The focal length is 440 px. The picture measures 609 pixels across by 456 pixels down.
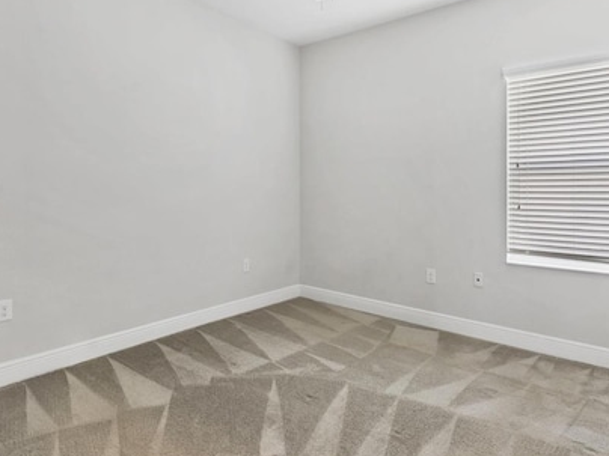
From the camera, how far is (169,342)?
333 cm

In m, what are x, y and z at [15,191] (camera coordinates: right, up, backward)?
(-1.74, 0.22, -2.56)

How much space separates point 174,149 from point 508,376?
283 cm

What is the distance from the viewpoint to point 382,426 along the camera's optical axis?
2317mm

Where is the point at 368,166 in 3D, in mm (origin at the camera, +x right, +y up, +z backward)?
(590, 590, -4144)

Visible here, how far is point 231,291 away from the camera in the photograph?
4.01m

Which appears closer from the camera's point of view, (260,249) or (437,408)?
(437,408)

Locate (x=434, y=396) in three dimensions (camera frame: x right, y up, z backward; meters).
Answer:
(0.74, -0.95, -2.65)

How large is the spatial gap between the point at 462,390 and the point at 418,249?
1394mm

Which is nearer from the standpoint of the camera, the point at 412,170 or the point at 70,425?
the point at 70,425

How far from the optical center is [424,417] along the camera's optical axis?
7.91ft

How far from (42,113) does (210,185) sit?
1.42 metres

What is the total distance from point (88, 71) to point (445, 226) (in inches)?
116

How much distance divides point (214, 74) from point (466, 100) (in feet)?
6.84

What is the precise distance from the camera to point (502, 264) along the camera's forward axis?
137 inches

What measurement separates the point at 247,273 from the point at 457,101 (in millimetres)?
2350

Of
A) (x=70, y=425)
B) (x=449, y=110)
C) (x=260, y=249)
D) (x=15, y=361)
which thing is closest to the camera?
(x=70, y=425)

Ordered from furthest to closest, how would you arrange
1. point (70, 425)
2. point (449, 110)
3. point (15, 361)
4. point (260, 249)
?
point (260, 249)
point (449, 110)
point (15, 361)
point (70, 425)

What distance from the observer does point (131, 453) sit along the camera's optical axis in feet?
6.60

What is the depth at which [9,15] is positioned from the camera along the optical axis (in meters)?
2.44

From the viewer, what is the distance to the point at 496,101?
338cm

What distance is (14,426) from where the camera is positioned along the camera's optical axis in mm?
2179
